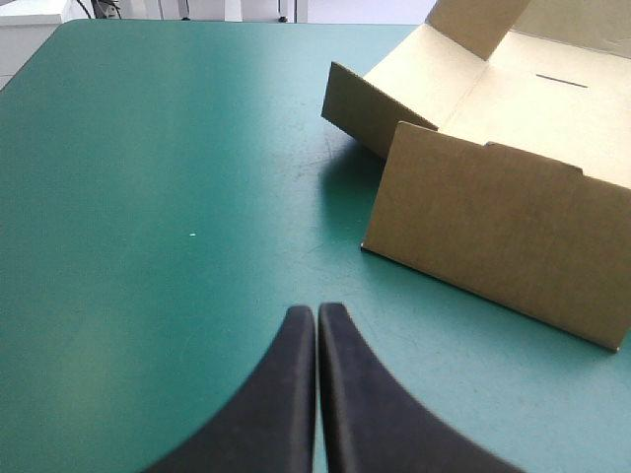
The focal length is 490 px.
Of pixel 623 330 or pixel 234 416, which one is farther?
pixel 623 330

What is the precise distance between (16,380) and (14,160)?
0.238 m

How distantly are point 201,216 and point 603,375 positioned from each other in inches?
11.77

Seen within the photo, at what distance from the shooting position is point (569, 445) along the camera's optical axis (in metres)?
0.265

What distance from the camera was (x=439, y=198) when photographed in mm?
330

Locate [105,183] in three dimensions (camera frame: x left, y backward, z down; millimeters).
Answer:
(179, -424, -25)

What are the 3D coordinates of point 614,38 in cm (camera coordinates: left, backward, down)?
(-36.4, -59.1, -20.9)

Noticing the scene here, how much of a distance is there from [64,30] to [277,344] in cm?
72.7

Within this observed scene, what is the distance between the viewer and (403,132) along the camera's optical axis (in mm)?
325

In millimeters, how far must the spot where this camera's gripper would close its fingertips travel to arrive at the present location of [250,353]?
194

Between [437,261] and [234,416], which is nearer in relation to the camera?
[234,416]

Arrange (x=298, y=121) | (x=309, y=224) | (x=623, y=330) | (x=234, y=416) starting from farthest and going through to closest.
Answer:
(x=298, y=121) > (x=309, y=224) > (x=623, y=330) > (x=234, y=416)

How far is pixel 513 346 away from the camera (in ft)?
1.021

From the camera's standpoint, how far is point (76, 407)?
0.273 meters

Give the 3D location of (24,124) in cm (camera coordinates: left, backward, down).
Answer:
(28.7, -49.2, -8.8)

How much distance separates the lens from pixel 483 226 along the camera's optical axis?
0.323 metres

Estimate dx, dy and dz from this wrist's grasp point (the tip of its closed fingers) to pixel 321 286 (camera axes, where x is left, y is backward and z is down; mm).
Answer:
(-6, -224, 21)

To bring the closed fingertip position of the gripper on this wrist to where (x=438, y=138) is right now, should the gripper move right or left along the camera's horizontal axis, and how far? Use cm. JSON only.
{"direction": "right", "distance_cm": 8.0}

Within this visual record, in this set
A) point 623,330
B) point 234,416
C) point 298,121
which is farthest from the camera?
point 298,121

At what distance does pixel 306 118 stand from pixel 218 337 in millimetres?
282

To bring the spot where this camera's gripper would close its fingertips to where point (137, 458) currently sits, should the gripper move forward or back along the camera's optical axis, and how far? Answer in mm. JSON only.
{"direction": "forward", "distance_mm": 134}

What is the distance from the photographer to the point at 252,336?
31.1cm

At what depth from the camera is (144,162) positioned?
450mm

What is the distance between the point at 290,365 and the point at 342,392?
13 millimetres

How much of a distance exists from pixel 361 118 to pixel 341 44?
0.292 m

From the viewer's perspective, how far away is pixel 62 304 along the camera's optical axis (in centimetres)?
32.6
